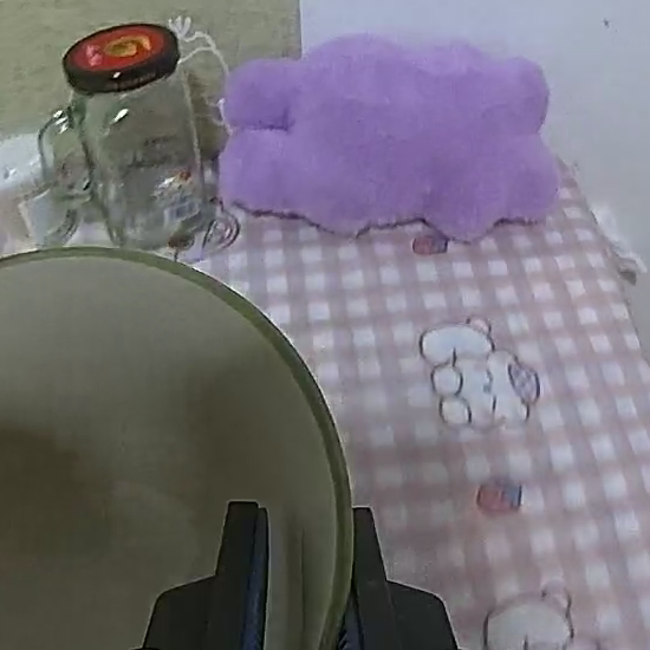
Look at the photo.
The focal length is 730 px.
the purple plush near 355,134 maximum length:
0.22m
the black lid near 111,59 z-depth:
0.40m
camera range to the purple plush near 355,134:
0.45m
